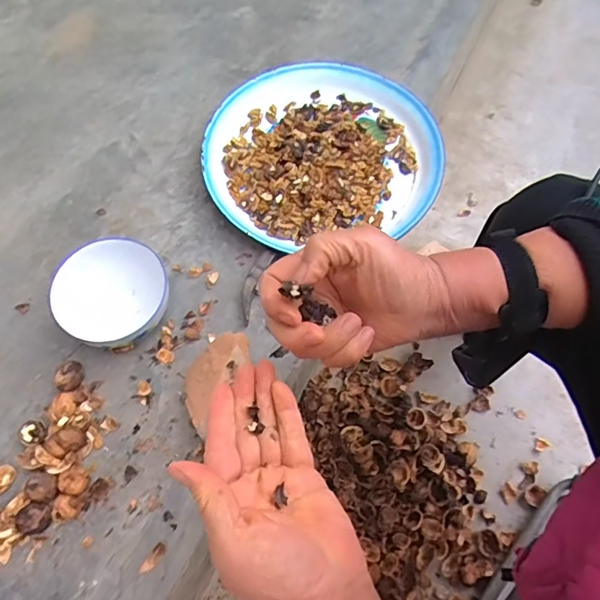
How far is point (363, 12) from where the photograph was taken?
87.5 centimetres

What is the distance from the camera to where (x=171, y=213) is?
0.740m

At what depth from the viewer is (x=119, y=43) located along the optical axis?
0.894m

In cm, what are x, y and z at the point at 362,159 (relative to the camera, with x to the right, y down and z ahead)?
(9.2, -20.9, 74.1)

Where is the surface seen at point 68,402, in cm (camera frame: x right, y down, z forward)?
(-27.9, 12.4, 60.2)

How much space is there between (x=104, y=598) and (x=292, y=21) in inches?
36.32

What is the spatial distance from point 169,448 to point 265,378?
1.034 feet

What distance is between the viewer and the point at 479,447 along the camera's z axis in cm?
79.5

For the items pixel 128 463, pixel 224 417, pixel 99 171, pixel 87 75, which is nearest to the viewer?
pixel 224 417

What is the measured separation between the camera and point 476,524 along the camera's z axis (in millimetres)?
737

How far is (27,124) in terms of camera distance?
2.736ft

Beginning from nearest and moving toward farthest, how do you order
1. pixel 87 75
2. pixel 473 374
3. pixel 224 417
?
pixel 224 417 → pixel 473 374 → pixel 87 75

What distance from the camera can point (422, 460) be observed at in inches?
29.63

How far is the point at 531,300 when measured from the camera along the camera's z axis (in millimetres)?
332

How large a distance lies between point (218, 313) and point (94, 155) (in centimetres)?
34.4

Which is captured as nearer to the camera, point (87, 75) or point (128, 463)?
point (128, 463)

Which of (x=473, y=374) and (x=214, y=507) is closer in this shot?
(x=214, y=507)

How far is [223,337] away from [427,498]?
394mm

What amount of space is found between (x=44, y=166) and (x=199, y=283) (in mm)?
340

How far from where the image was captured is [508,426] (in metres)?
0.811

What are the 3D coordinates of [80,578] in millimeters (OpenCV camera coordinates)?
(-239, 304, 544)

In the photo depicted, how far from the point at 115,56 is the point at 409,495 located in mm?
872

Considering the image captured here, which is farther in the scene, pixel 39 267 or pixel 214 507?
pixel 39 267
